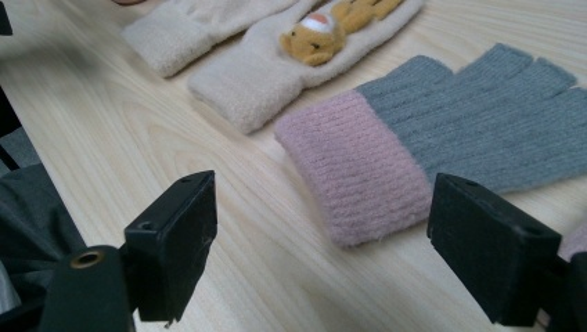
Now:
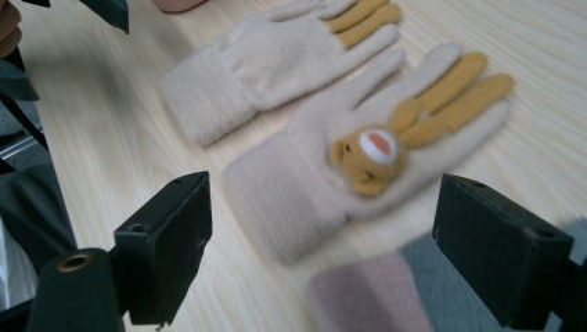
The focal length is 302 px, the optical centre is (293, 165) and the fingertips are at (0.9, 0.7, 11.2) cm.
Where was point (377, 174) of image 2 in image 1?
[321, 44]
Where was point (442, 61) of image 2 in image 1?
out of view
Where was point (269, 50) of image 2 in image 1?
out of view
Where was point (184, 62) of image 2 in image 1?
[143, 18]
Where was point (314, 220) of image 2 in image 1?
[273, 86]
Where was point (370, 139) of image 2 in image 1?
[309, 18]
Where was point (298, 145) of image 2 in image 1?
[252, 48]
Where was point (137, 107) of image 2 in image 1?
[104, 68]
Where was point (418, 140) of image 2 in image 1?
[353, 22]
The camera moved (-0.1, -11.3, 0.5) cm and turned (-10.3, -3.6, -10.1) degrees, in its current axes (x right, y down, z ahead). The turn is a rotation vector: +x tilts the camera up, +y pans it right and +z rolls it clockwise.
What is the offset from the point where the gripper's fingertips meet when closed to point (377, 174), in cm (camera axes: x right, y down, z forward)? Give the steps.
Same point in image 1: (321, 44)
Lens distortion: small
With the camera's turn undone = (321, 44) rotated by (10.3, 3.6, 10.1) degrees = (372, -17)
Parallax in y = -17 - 174 = -191 px
Pixels from centre = -17 - 165 = -182 px
Depth = (focal length · move down - pixels from centre · move ahead) / parallax = (302 · (-11.3) - (-182) · 0.5) / (-191) = (-3412.6 - (-91)) / (-191) = -3321.6 / (-191) = 17.4 cm
Right of the camera = (x - centre x) · depth / focal length = (377 - 293) · 17.4 / 302 = 4.8 cm
Down from the camera = (y - centre y) · depth / focal length = (174 - 165) · 17.4 / 302 = 0.5 cm
Offset = (right, down, depth) - fingertips = (4.8, 0.5, 17.4) - (0.9, 0.7, 11.2) = (3.9, -0.2, 6.2) cm
Between the fingers? no
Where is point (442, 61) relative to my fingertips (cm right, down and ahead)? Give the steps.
Same point in image 1: out of view, so can't triangulate
Depth by eye ≈ 21.2 cm
Right of the camera ≈ 10.6 cm
Down from the camera ≈ -7.4 cm
Offset = (right, down, depth) - fingertips = (10.6, -7.4, 21.2) - (0.9, 0.7, 11.2) = (9.7, -8.1, 10.0) cm
Between the fingers? no
